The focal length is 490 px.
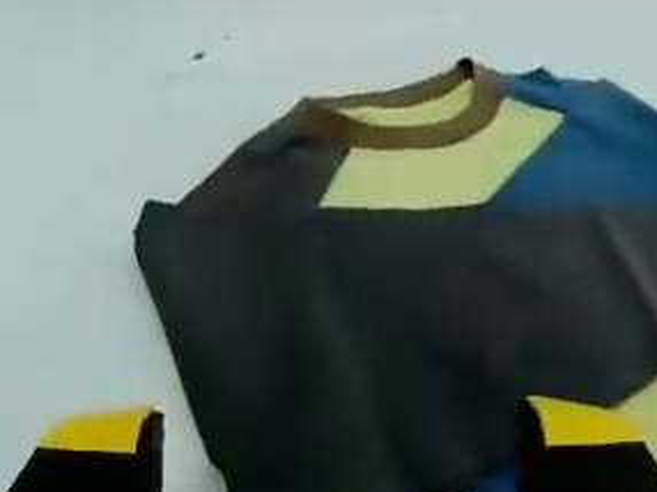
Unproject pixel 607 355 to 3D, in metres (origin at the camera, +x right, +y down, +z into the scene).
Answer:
(0.109, 0.046, 0.167)

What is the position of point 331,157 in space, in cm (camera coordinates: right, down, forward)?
(0.2, -4.5, 24.4)

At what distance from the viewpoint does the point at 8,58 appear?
0.348m

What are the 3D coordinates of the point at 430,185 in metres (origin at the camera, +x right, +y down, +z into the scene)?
(0.050, -0.029, 0.233)

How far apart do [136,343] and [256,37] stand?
0.885ft

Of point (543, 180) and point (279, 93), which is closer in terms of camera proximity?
point (543, 180)

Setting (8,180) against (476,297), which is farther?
(8,180)

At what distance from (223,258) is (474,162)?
0.139 metres

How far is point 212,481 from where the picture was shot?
0.142 metres

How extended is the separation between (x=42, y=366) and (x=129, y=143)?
5.64 inches

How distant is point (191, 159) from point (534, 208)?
17.8 cm

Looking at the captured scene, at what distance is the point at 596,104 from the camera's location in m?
0.290

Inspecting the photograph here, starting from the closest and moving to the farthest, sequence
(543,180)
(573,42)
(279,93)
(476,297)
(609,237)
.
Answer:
(476,297) → (609,237) → (543,180) → (279,93) → (573,42)

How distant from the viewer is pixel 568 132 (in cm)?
26.8

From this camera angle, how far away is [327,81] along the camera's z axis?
0.307 meters

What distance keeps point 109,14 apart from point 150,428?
0.440 m

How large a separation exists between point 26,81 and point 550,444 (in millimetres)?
402

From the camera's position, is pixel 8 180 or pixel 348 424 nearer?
pixel 348 424

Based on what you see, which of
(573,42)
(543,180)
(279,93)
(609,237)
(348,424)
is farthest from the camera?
(573,42)

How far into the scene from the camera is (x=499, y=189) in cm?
23.2

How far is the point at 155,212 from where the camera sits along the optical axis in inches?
8.60

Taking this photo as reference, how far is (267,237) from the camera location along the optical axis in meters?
0.207

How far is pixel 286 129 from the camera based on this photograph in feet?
0.852
